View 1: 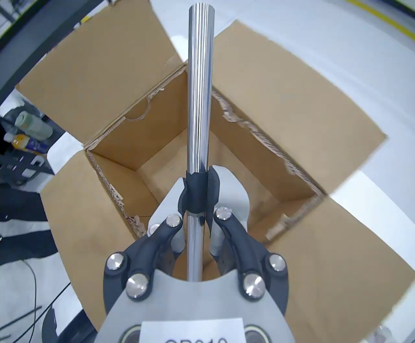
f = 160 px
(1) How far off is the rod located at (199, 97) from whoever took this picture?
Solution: About 10.0cm
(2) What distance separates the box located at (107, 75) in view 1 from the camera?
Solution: About 23.4cm
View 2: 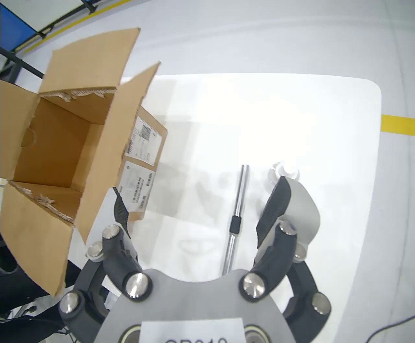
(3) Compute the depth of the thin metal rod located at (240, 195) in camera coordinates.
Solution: About 31.1cm
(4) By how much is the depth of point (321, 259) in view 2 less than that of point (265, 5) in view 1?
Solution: 99.1cm
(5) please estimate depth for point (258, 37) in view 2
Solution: About 105.5cm
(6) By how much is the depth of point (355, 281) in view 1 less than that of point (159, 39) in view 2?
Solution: 121.8cm
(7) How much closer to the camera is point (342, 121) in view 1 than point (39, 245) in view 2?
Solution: 4.1cm
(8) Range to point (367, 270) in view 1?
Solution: About 16.2cm
